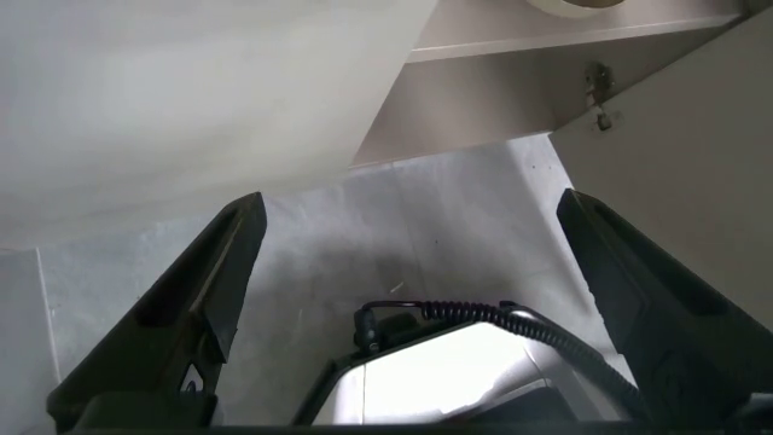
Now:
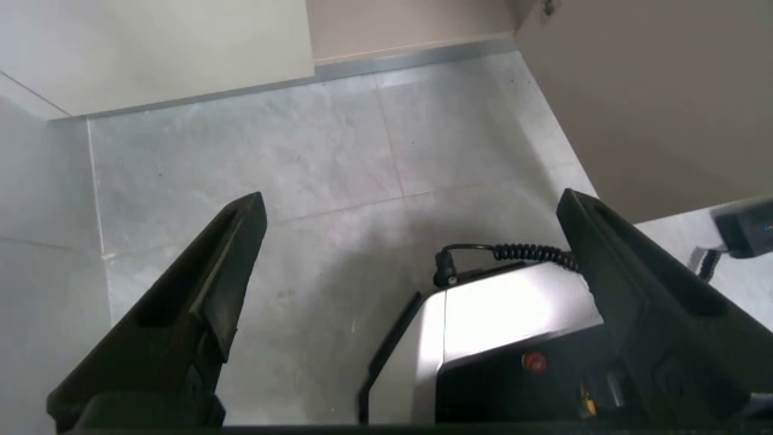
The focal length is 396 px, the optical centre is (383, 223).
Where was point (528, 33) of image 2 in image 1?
[567, 134]
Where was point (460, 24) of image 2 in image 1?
[500, 124]
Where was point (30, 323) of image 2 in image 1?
out of view
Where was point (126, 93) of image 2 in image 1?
[103, 227]
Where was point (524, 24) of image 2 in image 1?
[566, 127]
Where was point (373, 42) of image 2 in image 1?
[409, 148]
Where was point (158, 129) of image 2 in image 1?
[133, 238]
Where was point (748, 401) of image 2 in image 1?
on the gripper
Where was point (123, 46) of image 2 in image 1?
[114, 198]
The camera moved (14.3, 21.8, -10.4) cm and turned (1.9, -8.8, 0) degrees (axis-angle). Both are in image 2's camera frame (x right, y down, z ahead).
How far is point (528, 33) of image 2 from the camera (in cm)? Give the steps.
In image 1: (567, 134)
Lens distortion: small
Without the rotation = (567, 134) rotated by (-1.9, 8.8, 0) degrees = (646, 140)
Parallax in x = 646 − 528 = 118 px
Pixels from centre = 646 − 383 = 263 px
Depth = (focal length × move right − pixels from centre × move ahead) ÷ parallax = (396 × 14.3 − 263 × (-10.4)) ÷ 118 = (5662.8 − (-2735.2)) ÷ 118 = 8398 ÷ 118 = 71.2 cm
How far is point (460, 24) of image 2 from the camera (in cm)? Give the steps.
In image 1: (500, 124)
Lens distortion: small
Without the rotation = (500, 124) rotated by (-1.9, 8.8, 0) degrees = (569, 132)
Parallax in x = 569 − 460 = 109 px
Pixels from centre = 569 − 383 = 186 px
Depth = (focal length × move right − pixels from centre × move ahead) ÷ parallax = (396 × 14.3 − 186 × (-10.4)) ÷ 109 = (5662.8 − (-1934.4)) ÷ 109 = 7597.2 ÷ 109 = 69.7 cm
